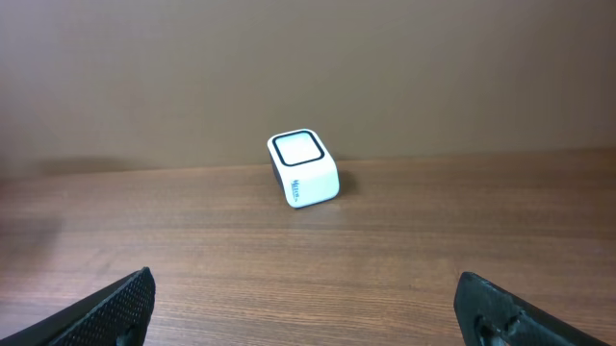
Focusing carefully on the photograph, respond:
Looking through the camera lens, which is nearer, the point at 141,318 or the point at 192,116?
the point at 141,318

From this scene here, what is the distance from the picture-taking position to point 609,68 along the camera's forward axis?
0.482 metres

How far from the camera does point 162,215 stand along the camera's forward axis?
0.530 meters

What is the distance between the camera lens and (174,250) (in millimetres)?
437

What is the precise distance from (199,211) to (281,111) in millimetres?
244

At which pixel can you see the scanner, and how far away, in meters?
(302, 168), 0.485 meters

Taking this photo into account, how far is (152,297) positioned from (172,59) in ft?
1.983

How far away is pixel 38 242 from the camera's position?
50.5 cm

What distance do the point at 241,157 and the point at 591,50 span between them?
0.631 meters

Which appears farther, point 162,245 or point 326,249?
point 162,245

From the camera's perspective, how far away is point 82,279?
1.335 feet

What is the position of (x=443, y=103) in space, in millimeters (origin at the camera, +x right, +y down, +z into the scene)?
(245, -122, 550)

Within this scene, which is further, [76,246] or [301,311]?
[76,246]

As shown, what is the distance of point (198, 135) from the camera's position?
671 millimetres

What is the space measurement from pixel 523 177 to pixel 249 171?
0.486 meters

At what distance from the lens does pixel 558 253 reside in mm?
340

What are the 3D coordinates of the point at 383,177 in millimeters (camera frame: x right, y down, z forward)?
(139, 9, 550)

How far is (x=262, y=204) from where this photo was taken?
52.2 cm
